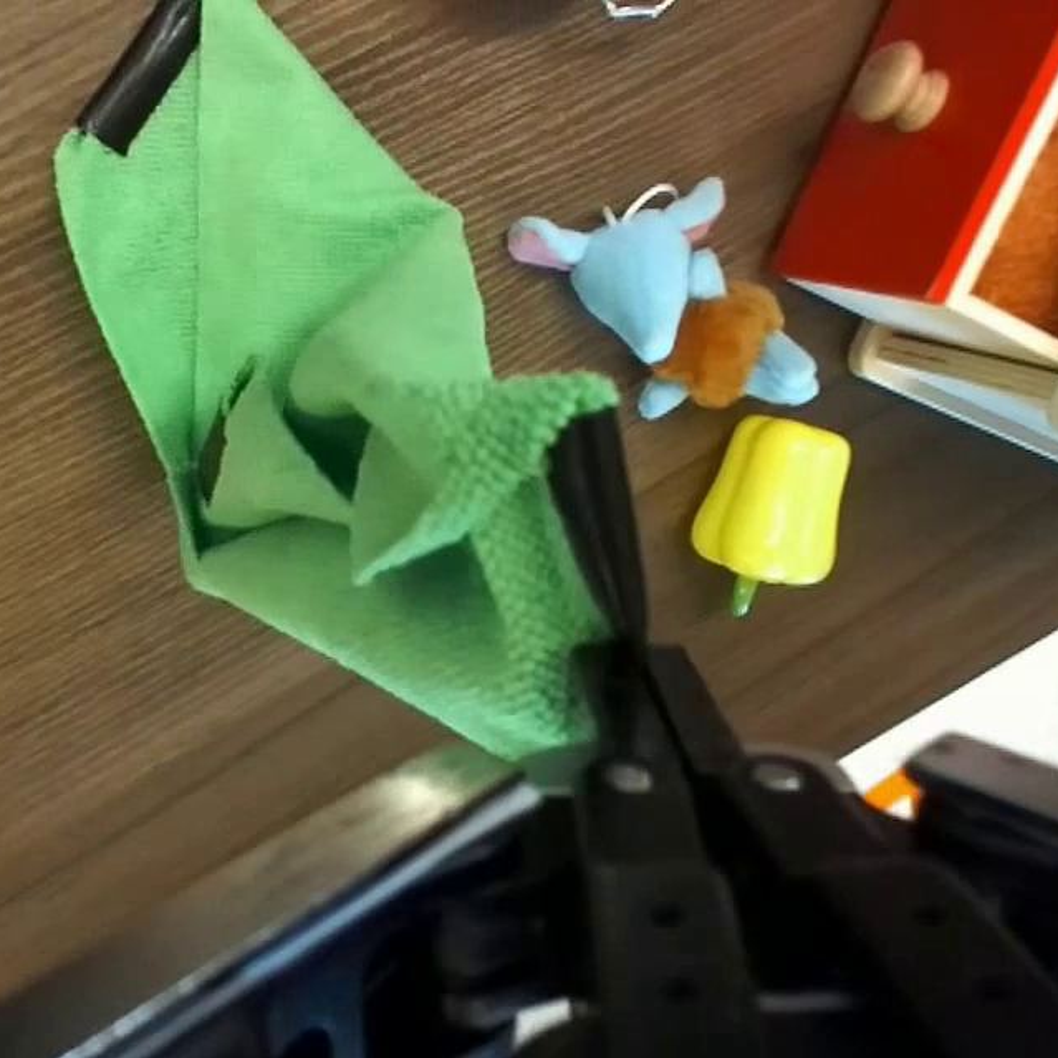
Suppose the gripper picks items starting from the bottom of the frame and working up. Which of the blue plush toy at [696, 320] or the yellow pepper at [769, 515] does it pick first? the yellow pepper
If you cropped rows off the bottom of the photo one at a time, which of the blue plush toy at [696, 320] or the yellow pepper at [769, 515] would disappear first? the yellow pepper
